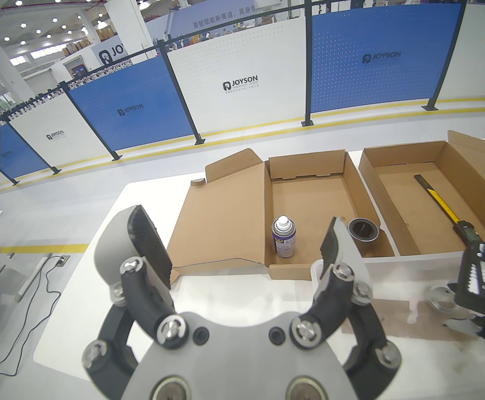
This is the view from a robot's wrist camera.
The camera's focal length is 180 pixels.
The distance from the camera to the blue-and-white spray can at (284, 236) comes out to 12.8 inches.
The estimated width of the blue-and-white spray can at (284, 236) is 1.6 inches.
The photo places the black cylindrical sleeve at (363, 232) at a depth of 13.0 inches.
